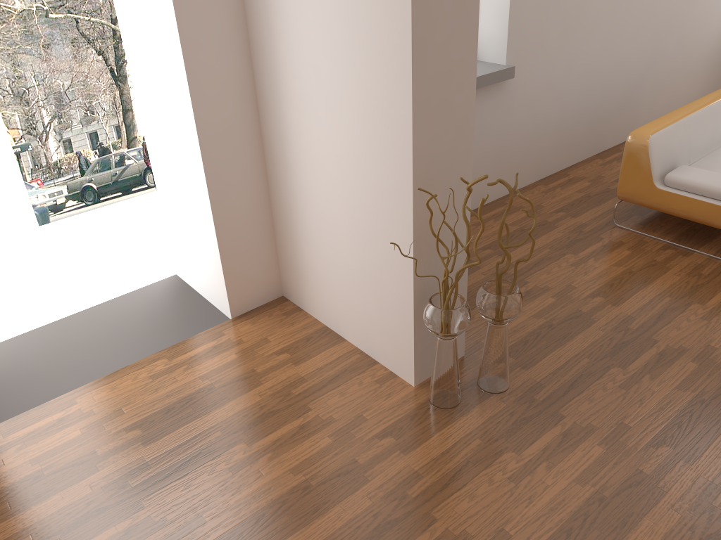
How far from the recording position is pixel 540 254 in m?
3.99

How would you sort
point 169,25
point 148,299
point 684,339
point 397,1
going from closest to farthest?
point 397,1 < point 169,25 < point 684,339 < point 148,299

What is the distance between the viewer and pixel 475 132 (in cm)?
432

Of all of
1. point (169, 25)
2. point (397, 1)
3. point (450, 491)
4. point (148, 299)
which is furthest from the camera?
point (148, 299)

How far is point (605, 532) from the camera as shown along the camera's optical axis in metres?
2.24

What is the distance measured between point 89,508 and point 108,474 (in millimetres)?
165

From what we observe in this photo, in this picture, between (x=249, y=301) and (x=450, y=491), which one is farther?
(x=249, y=301)

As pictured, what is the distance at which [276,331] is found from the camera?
3.41m

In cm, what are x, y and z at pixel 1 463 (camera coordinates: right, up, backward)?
(-153, -83, -267)

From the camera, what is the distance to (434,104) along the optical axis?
2359 millimetres

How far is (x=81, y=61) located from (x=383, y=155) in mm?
3086

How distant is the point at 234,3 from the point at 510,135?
2.41 metres

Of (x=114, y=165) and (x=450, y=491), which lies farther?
(x=114, y=165)

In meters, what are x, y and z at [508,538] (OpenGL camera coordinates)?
(0.53, -0.96, -2.23)

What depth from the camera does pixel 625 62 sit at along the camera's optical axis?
5.24m

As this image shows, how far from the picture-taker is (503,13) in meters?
4.13

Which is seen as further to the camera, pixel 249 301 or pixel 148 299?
pixel 148 299

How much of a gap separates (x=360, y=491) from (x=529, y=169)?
325cm

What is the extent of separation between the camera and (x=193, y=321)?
4.25 metres

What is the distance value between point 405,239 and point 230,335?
129 centimetres

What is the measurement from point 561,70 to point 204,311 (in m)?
3.17

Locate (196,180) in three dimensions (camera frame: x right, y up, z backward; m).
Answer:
(-0.85, 0.46, -3.21)

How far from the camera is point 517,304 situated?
2.63 meters
